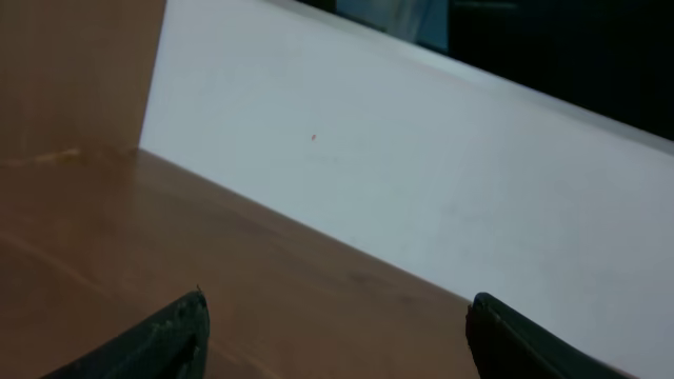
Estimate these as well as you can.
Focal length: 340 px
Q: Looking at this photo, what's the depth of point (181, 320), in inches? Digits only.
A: 3.1
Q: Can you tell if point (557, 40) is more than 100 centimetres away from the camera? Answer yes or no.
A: No
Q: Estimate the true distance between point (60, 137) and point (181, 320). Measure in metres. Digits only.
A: 0.644
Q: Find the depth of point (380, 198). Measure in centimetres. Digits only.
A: 62.6
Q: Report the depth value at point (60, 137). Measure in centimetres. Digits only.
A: 55.3
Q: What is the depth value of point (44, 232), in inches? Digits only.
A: 15.7
